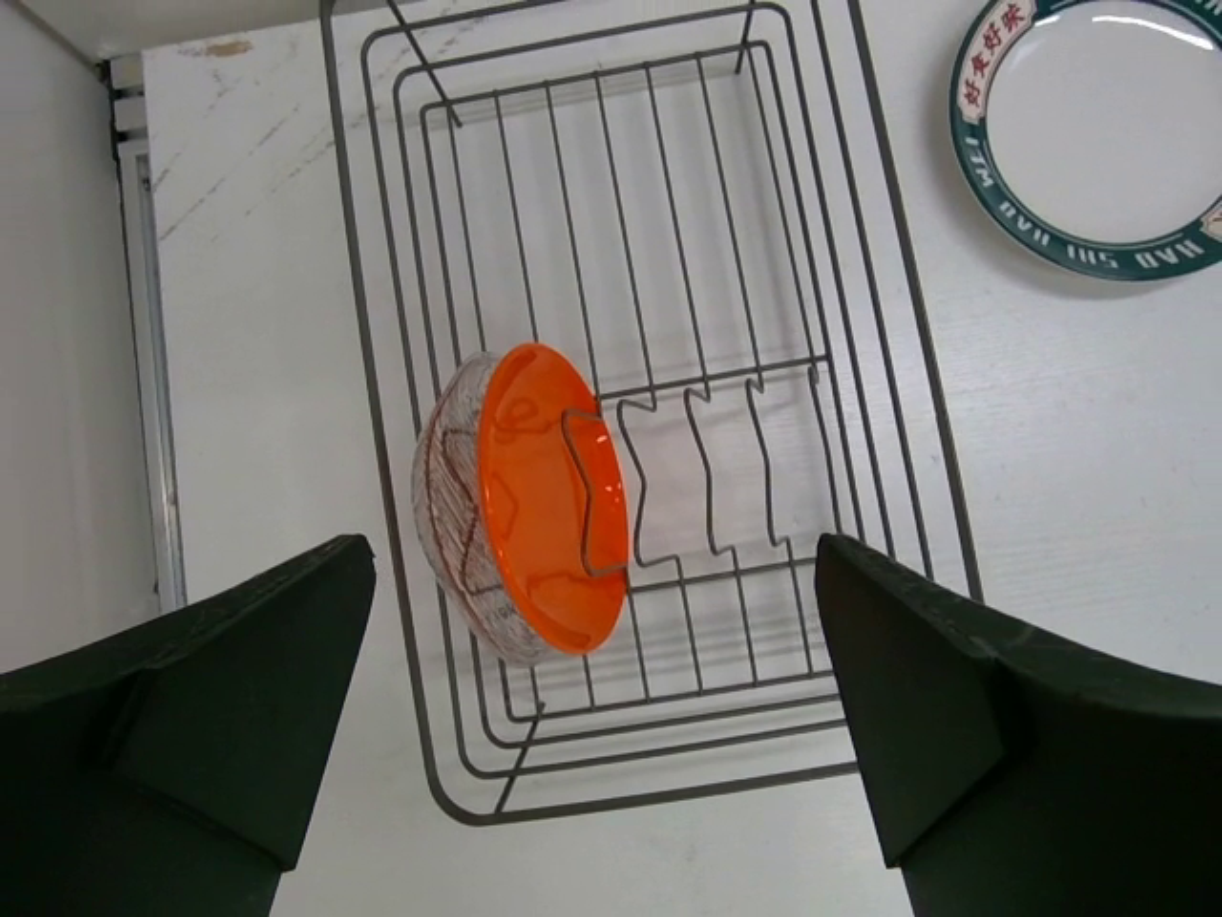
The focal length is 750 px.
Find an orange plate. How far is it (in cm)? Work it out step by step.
Pixel: (531, 488)
Edges: (533, 345), (571, 652)
Apparent span = sqrt((571 - 533)^2 + (652 - 345)^2) = 309 px
Physical span: about 14.2 cm
Depth = focal length * physical span / apparent span = 750 * 14.2 / 309 = 34.5 cm
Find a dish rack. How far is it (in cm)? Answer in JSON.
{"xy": [652, 190], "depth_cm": 44.9}
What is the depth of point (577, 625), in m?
0.344
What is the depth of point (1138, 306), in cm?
43.0
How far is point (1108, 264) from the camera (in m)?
0.415
